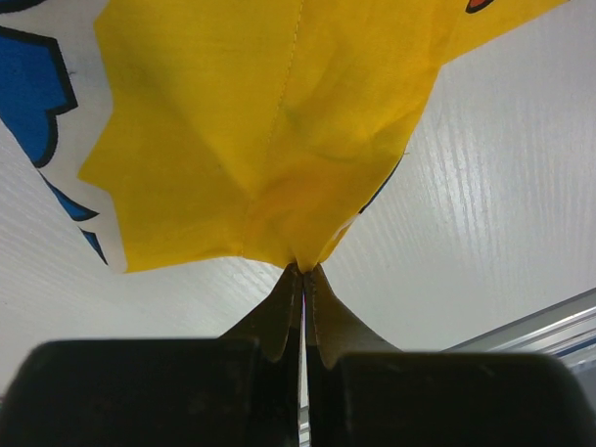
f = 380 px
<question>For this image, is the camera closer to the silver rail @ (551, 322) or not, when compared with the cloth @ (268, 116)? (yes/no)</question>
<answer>no</answer>
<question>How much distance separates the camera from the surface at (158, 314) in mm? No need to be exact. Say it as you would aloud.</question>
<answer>one hundred eighty-six millimetres</answer>
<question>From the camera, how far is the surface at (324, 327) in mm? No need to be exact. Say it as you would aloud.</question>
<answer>eighty-four millimetres</answer>
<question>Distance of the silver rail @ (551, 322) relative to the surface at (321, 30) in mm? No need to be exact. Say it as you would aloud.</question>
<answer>two hundred eighty-eight millimetres</answer>
